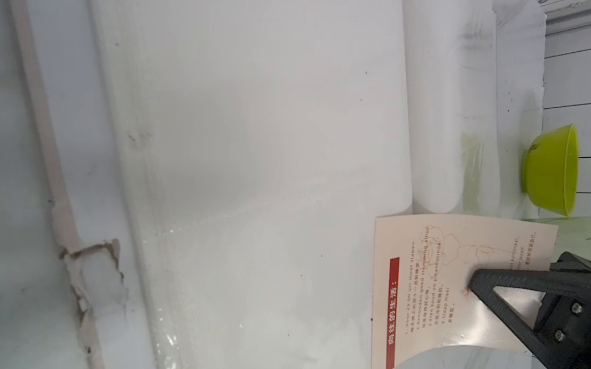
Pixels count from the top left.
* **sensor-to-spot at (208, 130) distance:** 13.6 centimeters.
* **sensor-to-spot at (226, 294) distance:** 14.2 centimeters.
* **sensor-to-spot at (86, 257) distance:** 10.7 centimeters.
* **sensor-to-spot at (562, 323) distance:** 23.7 centimeters.
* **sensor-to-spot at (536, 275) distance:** 24.2 centimeters.
